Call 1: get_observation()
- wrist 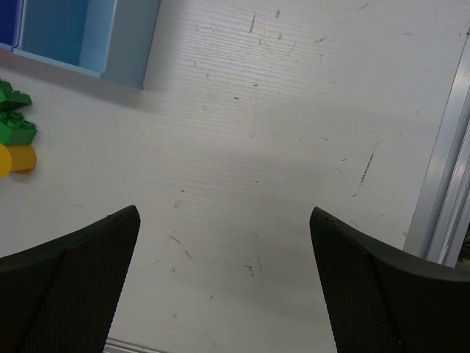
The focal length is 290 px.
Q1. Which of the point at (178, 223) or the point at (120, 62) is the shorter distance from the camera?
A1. the point at (120, 62)

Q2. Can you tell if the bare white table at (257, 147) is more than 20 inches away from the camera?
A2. no

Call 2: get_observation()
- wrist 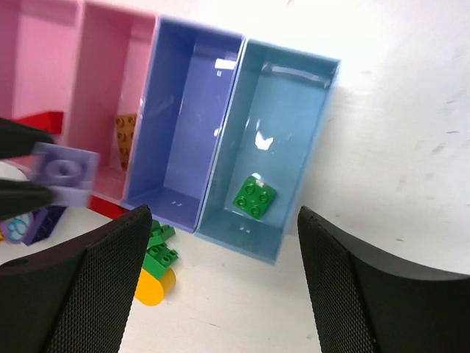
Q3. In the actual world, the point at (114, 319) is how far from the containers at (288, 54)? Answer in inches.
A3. 8.5 inches

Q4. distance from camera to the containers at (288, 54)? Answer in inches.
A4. 9.1 inches

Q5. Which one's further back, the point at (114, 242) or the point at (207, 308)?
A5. the point at (207, 308)

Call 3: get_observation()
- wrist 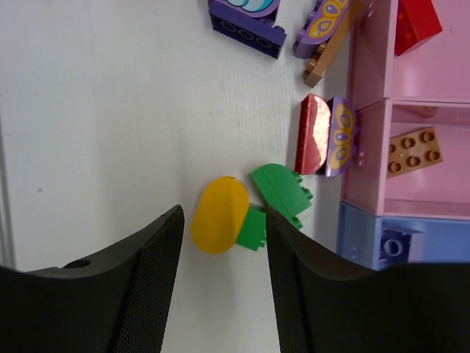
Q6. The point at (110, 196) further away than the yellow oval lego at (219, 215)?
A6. yes

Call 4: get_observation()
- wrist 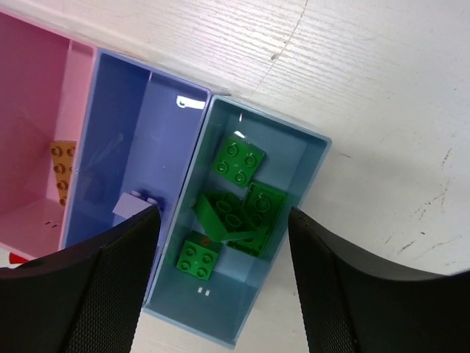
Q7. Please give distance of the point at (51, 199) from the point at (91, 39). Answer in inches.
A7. 6.2 inches

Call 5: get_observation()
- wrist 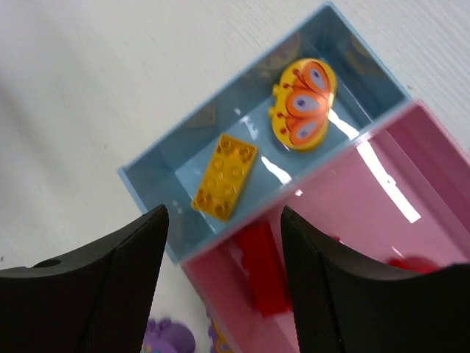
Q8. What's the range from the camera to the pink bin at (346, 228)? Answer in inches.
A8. 8.8 inches

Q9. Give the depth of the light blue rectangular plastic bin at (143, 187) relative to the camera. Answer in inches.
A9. 7.8 inches

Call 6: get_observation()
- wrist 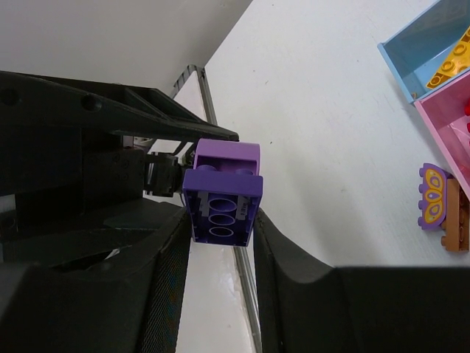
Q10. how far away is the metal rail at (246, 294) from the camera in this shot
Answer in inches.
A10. 18.8 inches

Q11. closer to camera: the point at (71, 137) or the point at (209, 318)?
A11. the point at (71, 137)

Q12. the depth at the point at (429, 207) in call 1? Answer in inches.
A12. 11.0 inches

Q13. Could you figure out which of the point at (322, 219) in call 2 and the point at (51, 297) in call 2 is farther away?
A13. the point at (322, 219) in call 2

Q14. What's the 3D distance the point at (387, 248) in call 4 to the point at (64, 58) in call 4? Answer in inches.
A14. 12.7 inches

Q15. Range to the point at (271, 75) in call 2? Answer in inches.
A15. 11.2 inches

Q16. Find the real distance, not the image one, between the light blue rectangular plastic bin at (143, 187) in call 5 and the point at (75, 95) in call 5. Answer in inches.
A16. 6.4 inches

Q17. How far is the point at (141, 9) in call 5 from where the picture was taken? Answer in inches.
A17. 10.8 inches

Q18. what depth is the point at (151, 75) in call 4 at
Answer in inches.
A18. 9.4 inches

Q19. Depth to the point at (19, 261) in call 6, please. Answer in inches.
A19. 5.8 inches

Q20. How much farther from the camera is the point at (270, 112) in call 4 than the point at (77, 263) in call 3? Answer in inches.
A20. 5.7 inches

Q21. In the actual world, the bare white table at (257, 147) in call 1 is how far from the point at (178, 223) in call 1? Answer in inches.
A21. 4.6 inches

